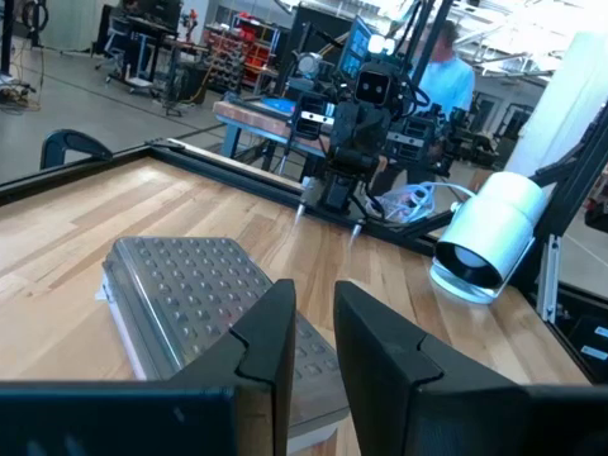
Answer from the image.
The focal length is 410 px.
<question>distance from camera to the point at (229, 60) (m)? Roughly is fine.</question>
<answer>4.3</answer>
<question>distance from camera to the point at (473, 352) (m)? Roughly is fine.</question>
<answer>0.5</answer>
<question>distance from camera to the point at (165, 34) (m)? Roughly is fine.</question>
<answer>4.3</answer>
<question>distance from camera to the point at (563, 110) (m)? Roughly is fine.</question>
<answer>3.1</answer>
